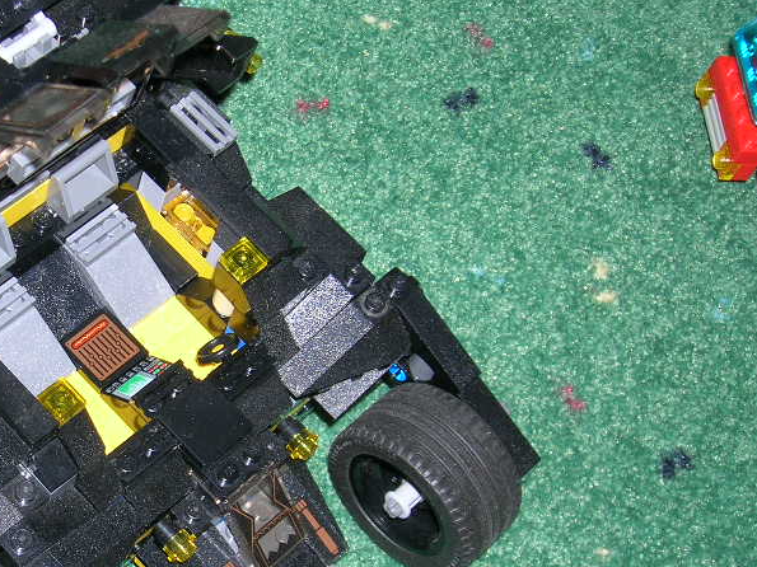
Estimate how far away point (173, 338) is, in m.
0.42
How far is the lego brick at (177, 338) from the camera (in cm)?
42.7
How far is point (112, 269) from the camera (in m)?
0.42
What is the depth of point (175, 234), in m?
0.40
